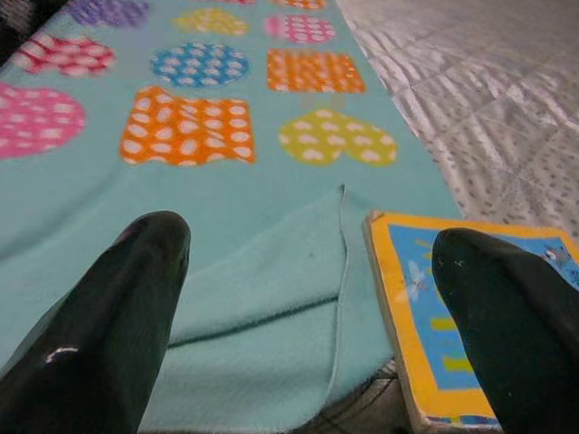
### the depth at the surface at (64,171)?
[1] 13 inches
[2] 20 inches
[1] 13 inches

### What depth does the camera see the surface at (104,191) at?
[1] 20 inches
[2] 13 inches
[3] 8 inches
[2] 13 inches

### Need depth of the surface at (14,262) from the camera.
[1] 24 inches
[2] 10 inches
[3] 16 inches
[2] 10 inches

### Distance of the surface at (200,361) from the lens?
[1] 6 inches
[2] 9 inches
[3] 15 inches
[2] 9 inches

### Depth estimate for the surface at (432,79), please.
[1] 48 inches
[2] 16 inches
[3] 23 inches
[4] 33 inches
[3] 23 inches

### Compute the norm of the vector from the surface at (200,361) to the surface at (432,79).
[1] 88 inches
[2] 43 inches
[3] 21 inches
[3] 21 inches

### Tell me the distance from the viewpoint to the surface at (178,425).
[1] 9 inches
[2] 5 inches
[1] 9 inches

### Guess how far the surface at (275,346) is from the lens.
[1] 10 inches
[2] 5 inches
[1] 10 inches

